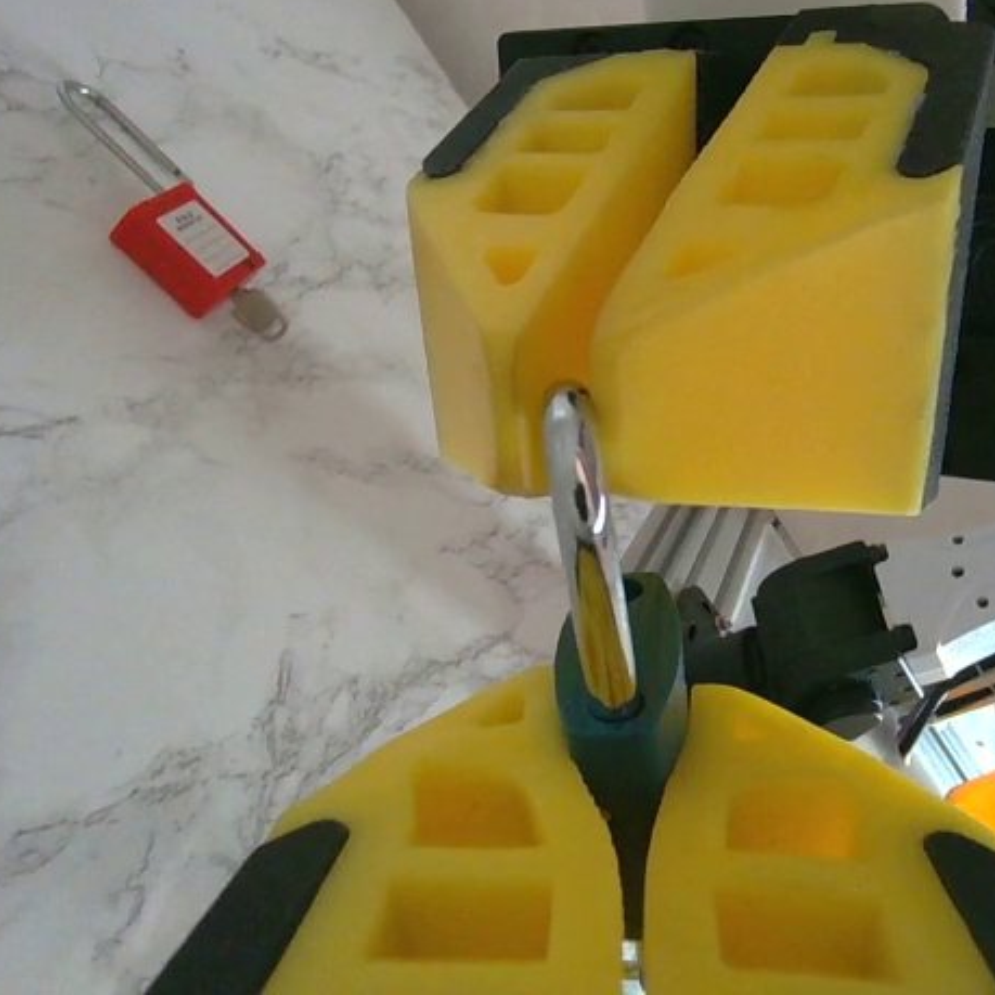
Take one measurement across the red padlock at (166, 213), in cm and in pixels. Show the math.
Real size ~ 4.1 cm
Opposite edges: (126, 254), (194, 187)
Size in pixels = sqrt((194 - 126)**2 + (254 - 187)**2) = 95 px
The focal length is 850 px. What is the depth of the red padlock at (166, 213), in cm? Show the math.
Depth = focal length * real size / size in pixels = 850 * 4.1 / 95 = 36.7 cm
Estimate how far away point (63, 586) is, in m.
0.263
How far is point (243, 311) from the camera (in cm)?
36.6
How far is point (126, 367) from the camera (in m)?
0.316
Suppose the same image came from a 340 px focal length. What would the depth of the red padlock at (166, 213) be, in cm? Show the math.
Depth = focal length * real size / size in pixels = 340 * 4.1 / 95 = 14.7 cm
